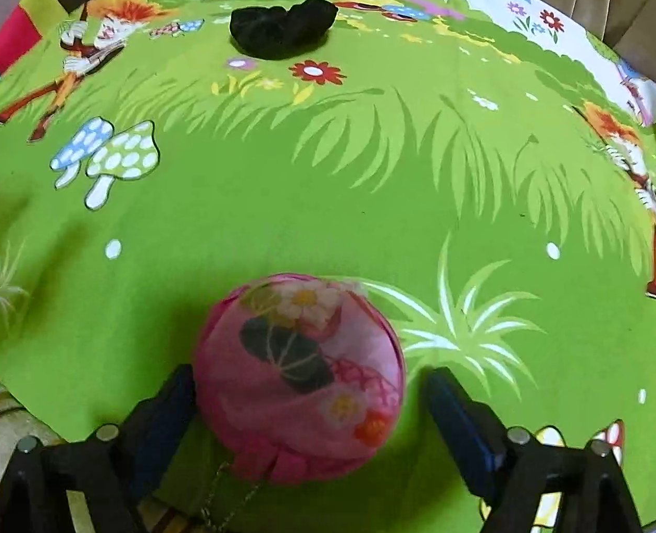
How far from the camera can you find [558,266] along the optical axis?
0.143 metres

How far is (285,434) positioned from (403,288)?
76 mm

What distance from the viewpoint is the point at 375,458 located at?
0.340 ft

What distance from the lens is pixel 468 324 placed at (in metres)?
0.127

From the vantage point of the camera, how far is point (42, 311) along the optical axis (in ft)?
0.377

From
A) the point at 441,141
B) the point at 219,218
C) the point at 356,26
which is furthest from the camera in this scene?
the point at 356,26

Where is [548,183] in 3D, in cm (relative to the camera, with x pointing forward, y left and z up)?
(16.9, -14.5, 5.6)

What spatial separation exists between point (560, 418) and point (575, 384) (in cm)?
2.0

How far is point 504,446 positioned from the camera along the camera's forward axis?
6.5cm

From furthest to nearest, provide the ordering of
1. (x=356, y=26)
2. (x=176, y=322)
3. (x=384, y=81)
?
(x=356, y=26)
(x=384, y=81)
(x=176, y=322)

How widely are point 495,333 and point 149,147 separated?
0.208 m

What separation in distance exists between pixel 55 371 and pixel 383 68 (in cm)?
27.9

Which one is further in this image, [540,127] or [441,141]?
[540,127]

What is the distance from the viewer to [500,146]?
6.99 inches

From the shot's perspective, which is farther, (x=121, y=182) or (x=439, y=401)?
(x=121, y=182)

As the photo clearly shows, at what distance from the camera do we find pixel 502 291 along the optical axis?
0.135 m

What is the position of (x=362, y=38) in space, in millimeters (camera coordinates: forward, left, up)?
(226, -32, 198)

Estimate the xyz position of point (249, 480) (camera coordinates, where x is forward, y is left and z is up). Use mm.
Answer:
(97, 29, -79)

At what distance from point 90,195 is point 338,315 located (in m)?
0.156

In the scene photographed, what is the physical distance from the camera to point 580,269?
14.5 centimetres

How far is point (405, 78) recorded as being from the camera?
0.657 ft

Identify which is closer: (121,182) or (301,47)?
(121,182)

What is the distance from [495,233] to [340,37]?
20.9 cm
